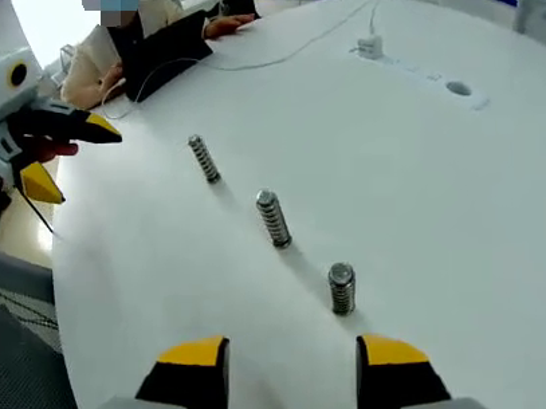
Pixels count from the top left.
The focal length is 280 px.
Query: How far away from the viewer does the springs @ [273, 220] sit in mm? Answer in JSON.
Result: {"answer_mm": 203}
Query: What's the depth to the spot at pixel [246, 111] in mm? Answer in JSON.
Result: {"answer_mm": 377}
Query: Need to know the nearer one: the spot at pixel [105, 211] or the spot at pixel [239, 372]. Answer in JSON.
Result: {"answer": "spot at pixel [239, 372]"}
Query: what is distance of the spot at pixel [333, 251] to the camera
(in mm) Answer in JSON.
Result: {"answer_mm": 216}
Query: So how far is the spot at pixel [328, 65] from the springs @ [273, 220] in mm? Answer in JSON.
Result: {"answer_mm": 344}
